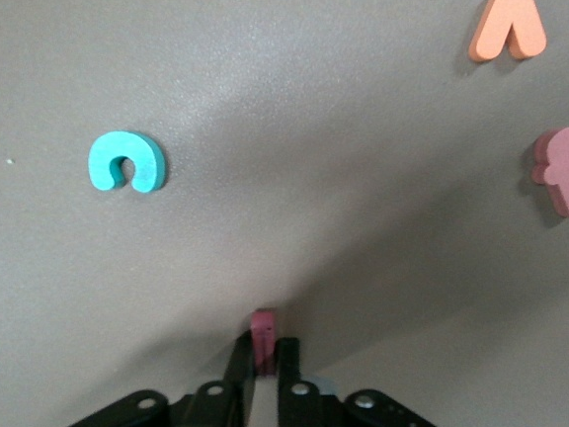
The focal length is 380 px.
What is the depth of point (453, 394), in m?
0.160
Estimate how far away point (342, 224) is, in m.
0.145
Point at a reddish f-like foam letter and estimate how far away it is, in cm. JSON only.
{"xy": [558, 168], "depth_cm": 13.2}
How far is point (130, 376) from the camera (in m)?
0.159
